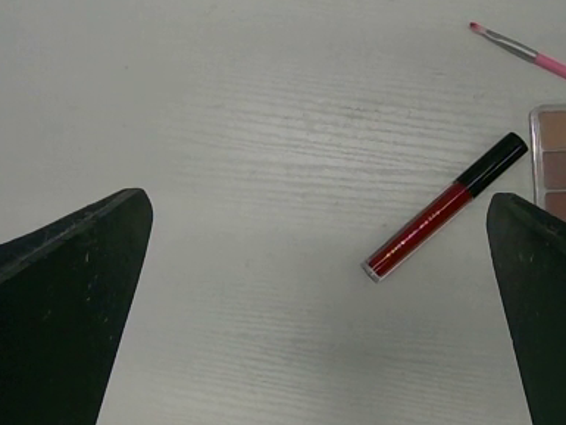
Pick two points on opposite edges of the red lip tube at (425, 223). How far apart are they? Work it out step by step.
Actual size ≈ 10.3 cm
Edge pixels: (368, 274), (521, 139)
Apparent size = √((521 − 368)² + (274 − 139)²) = 204 px
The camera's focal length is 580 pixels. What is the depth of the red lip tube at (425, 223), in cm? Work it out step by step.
Distance = focal length × actual size ÷ apparent size = 580 × 10.3 ÷ 204 = 29.3 cm
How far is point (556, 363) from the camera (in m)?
0.104
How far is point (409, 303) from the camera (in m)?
0.294
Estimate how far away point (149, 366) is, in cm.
30.1
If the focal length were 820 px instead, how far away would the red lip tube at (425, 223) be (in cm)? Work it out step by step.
Distance = focal length × actual size ÷ apparent size = 820 × 10.3 ÷ 204 = 41.4 cm
